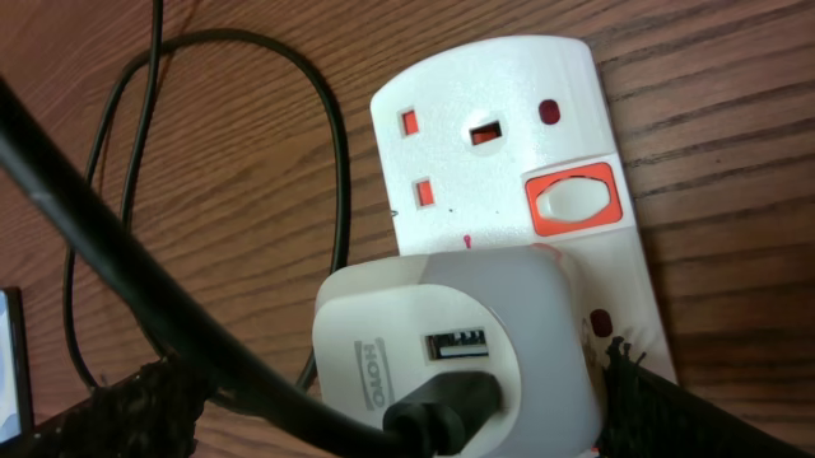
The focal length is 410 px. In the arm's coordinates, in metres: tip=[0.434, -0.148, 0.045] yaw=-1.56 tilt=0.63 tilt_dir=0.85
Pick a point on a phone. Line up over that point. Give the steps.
Phone: at (21, 389)
Where the gripper would land: (403, 378)
Gap right in the picture: about -0.383 m
Gap up in the picture: about -0.106 m
Picture right, in the arm's axes = (cos(yaw), sin(yaw)) = (cos(-1.56), sin(-1.56)) = (0.011, -1.000)
Picture up, in the arm's axes = (-sin(yaw), cos(yaw)) = (1.000, 0.011)
Move = gap right * picture right + gap up * picture up = -0.383 * (0.011, -1.000) + (-0.106) * (1.000, 0.011) = (-0.110, 0.382) m
Target = tip + move = (0.434, -0.148) + (-0.110, 0.382) = (0.324, 0.234) m
Distance to move = sqrt((-0.110)^2 + 0.382^2) = 0.398 m
Lined up before moving (within 0.02 m)? 0.398 >= 0.02, so no
